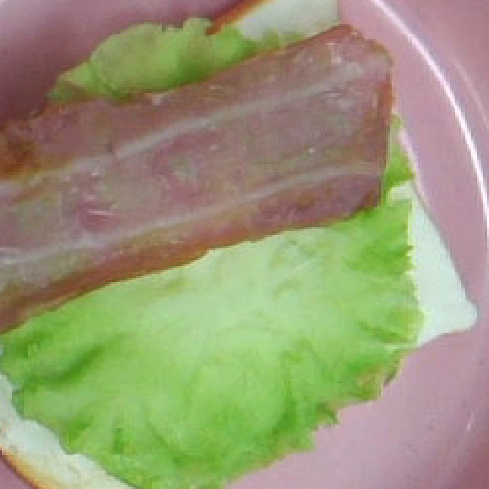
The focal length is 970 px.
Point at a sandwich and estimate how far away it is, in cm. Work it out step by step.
Position in the image: (182, 263)
Opposite edges: (69, 71), (307, 446)
Size in the image = √((307 - 69)² + (446 - 71)²) = 444 px
Real size ≈ 11.2 cm
Distance = focal length · real size / size in the image = 970 · 11.2 / 444 = 24.5 cm
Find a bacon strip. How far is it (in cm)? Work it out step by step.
Position in the image: (91, 194)
Opposite edges: (111, 102), (165, 267)
Size in the image = √((165 - 111)² + (267 - 102)²) = 174 px
Real size ≈ 4.1 cm
Distance = focal length · real size / size in the image = 970 · 4.1 / 174 = 22.9 cm
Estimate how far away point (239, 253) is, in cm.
24.4
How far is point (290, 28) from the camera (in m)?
0.25
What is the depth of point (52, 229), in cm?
22.4
